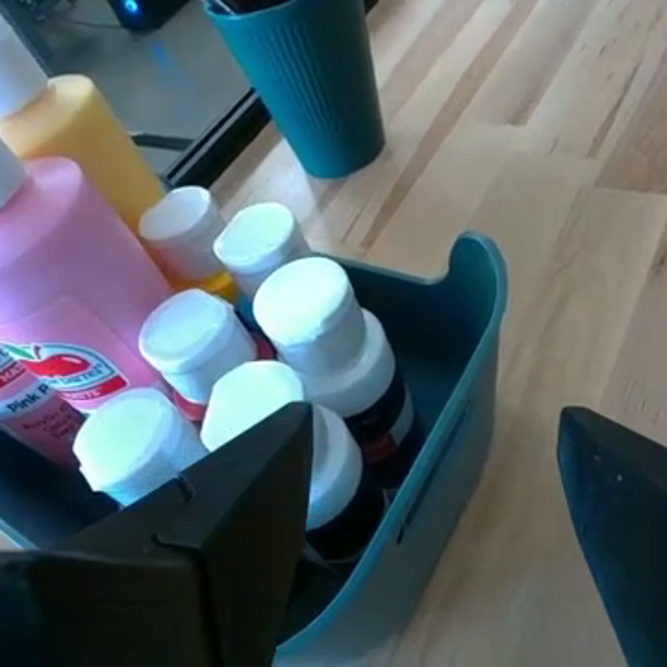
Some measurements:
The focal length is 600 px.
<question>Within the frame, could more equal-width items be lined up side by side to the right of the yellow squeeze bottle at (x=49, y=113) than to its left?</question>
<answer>yes</answer>
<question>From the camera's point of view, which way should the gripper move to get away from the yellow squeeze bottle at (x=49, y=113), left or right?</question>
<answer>right</answer>
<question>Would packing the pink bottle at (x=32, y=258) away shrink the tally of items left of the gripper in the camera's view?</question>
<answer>yes</answer>
